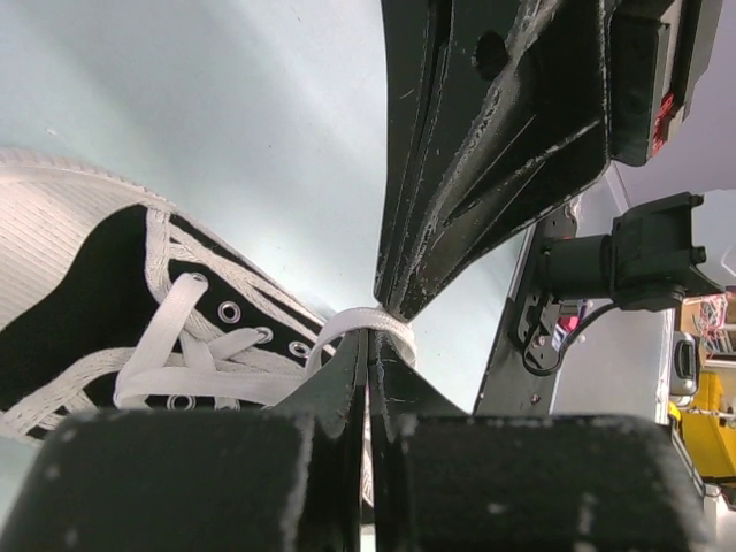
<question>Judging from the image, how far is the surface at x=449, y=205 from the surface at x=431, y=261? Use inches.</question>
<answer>Approx. 0.7 in.</answer>
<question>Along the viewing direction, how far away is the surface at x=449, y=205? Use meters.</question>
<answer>Approx. 0.119 m.</answer>
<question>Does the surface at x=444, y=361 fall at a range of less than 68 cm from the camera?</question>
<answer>Yes.</answer>
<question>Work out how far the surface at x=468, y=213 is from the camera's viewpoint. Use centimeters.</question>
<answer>Approx. 12.9 cm.</answer>
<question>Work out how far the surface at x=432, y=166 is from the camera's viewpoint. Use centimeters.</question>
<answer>Approx. 11.1 cm.</answer>
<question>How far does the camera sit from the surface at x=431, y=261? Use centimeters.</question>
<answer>Approx. 13.0 cm.</answer>
